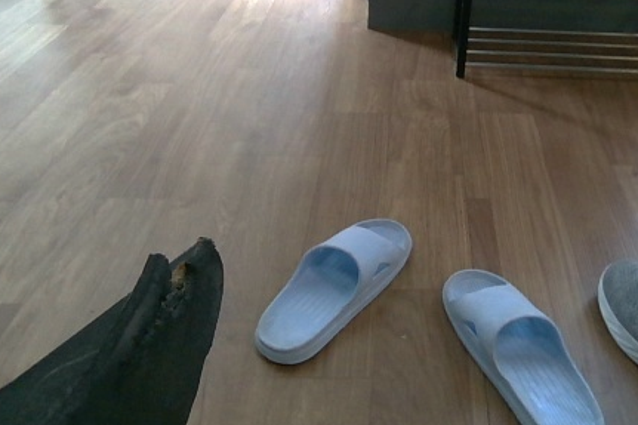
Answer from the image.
[request] Looking at the picture, what's the actual width of the white slipper @ <342, 274>, in centimetres?
[reply] Roughly 9.7 cm.
